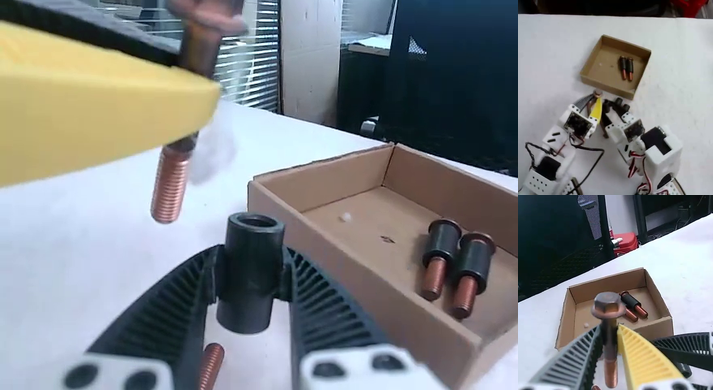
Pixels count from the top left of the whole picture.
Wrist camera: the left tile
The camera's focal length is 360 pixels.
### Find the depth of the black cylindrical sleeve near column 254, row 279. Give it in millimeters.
The black cylindrical sleeve near column 254, row 279 sits about 116 mm away.

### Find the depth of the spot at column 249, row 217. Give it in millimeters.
The spot at column 249, row 217 sits about 129 mm away.

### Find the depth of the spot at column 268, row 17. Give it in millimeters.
The spot at column 268, row 17 sits about 1158 mm away.

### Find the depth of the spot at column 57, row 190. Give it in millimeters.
The spot at column 57, row 190 sits about 320 mm away.

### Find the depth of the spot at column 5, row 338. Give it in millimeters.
The spot at column 5, row 338 sits about 187 mm away.

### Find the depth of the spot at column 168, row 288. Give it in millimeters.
The spot at column 168, row 288 sits about 101 mm away.

